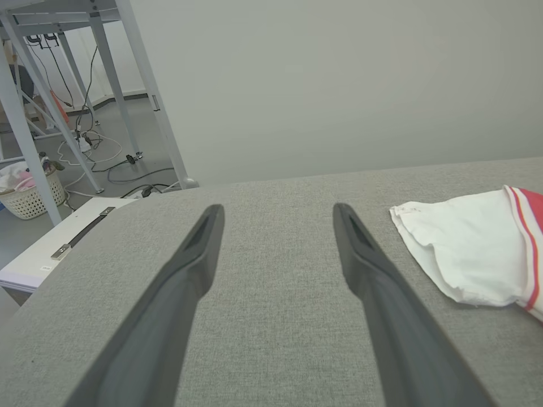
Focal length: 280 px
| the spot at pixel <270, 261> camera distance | 273 millimeters. |
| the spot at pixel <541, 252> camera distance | 220 millimeters. |
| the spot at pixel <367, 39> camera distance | 489 millimeters. |
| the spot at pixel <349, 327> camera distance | 209 millimeters. |
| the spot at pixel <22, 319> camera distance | 272 millimeters. |
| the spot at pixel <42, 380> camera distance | 210 millimeters. |
